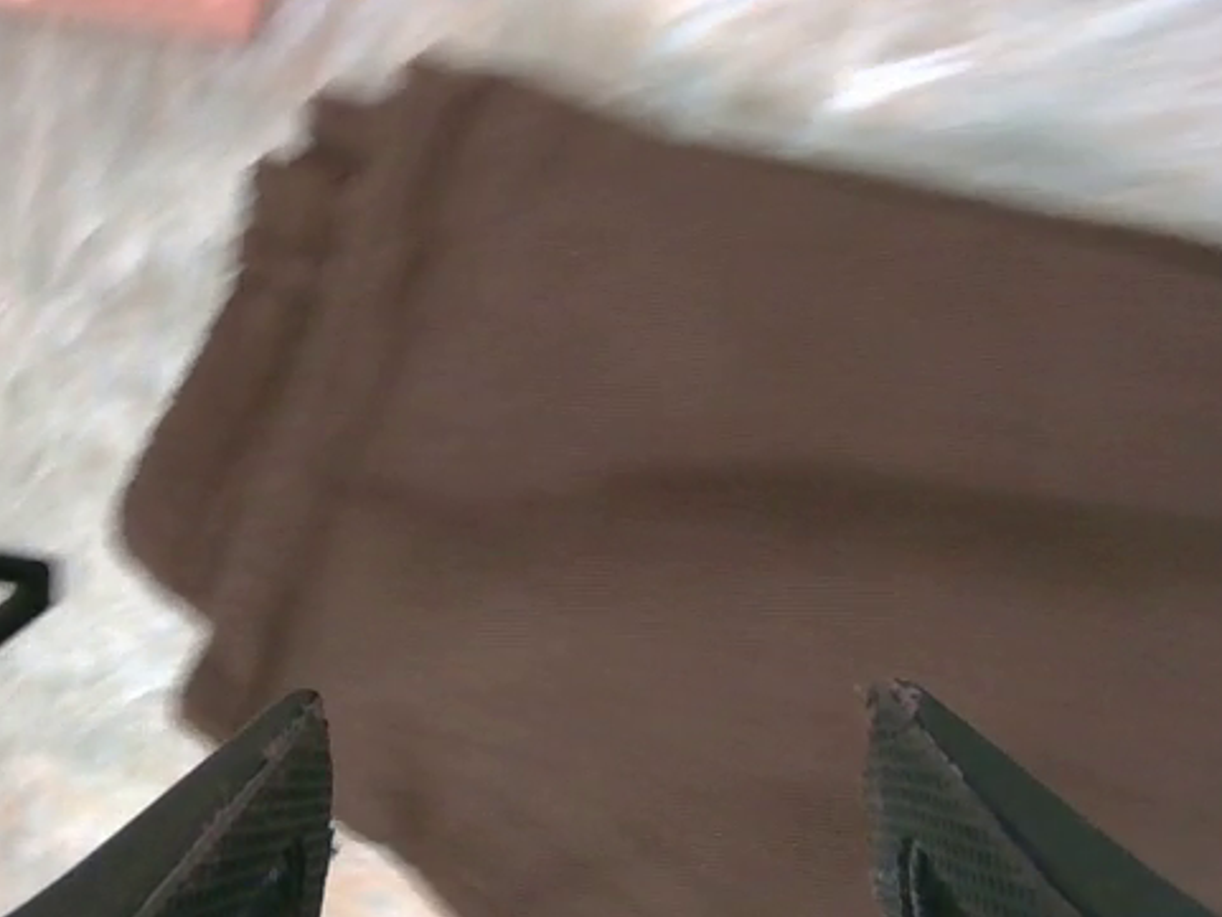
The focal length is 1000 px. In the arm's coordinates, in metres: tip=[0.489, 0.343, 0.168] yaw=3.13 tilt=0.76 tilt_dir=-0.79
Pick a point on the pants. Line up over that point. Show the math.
Pants: pixel (773, 425)
Spot straight below the gripper: (971, 567)
Error right in the picture ≈ -0.044 m
Error up in the picture ≈ 0.030 m
Picture right, in the arm's axes = (cos(yaw), sin(yaw)) = (cos(3.13), sin(3.13)) = (-1.000, 0.012)
Picture up, in the arm's axes = (-sin(yaw), cos(yaw)) = (-0.012, -1.000)
Move = error right * picture right + error up * picture up = -0.044 * (-1.000, 0.012) + 0.030 * (-0.012, -1.000) = (0.044, -0.031) m
New position = tip + move = (0.489, 0.343) + (0.044, -0.031) = (0.533, 0.312) m
Length of the move = sqrt(0.044^2 + (-0.031)^2) = 0.054 m
Lined up already (within 0.02 m)? 0.054 >= 0.02, so no
